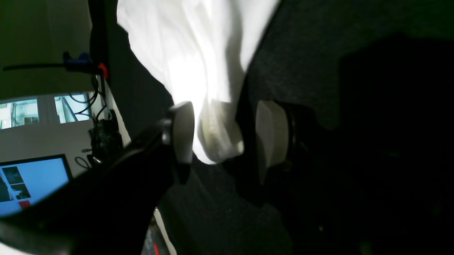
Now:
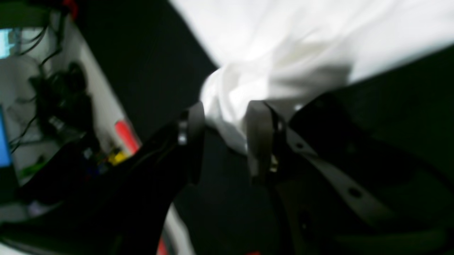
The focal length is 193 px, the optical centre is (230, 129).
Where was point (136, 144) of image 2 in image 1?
hidden
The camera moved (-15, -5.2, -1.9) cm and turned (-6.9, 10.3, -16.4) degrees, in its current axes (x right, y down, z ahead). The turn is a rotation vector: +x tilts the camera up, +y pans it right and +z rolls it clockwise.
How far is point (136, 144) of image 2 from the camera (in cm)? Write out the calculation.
Same point in image 1: hidden, so can't triangulate
Depth ≈ 35.9 cm
